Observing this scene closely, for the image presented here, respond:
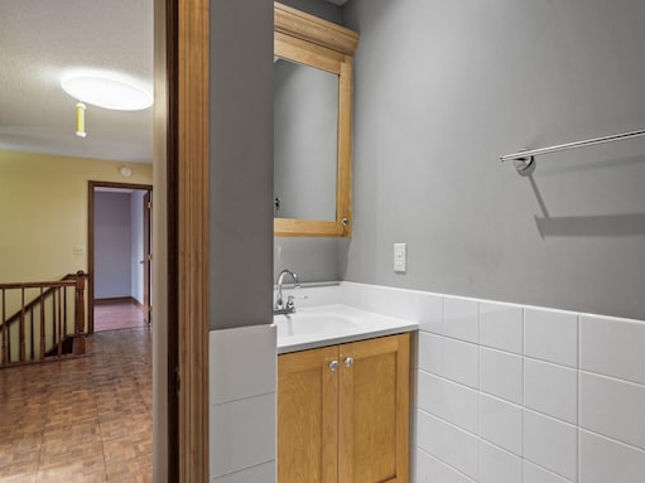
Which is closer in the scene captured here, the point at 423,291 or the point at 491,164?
the point at 491,164

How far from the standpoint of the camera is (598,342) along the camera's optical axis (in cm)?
112

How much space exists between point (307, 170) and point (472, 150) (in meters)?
0.92

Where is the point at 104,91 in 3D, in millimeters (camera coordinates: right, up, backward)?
(-1614, 1111, -3017)

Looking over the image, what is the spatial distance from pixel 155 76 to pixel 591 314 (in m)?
1.47

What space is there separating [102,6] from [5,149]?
4141 millimetres

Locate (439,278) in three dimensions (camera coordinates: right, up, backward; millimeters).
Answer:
(494, -154, -1651)

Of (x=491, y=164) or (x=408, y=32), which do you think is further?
(x=408, y=32)

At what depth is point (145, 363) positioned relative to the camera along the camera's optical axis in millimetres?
4016

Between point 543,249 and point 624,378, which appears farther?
point 543,249

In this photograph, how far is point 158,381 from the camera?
116cm

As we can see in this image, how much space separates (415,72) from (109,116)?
3.11 meters

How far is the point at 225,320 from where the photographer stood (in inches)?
37.3

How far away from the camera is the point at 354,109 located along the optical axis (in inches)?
85.0

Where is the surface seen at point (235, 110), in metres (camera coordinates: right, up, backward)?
(-0.21, 0.31, -0.96)

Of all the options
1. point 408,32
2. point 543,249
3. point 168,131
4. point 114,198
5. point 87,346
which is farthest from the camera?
point 114,198

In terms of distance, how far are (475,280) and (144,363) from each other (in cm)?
361

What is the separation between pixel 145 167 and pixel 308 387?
17.8ft

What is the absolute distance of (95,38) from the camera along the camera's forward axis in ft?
7.79

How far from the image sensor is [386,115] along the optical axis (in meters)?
1.94

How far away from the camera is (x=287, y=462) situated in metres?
1.39

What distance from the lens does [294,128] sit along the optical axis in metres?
2.15

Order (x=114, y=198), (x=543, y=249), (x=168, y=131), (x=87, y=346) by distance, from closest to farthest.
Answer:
(x=168, y=131)
(x=543, y=249)
(x=87, y=346)
(x=114, y=198)
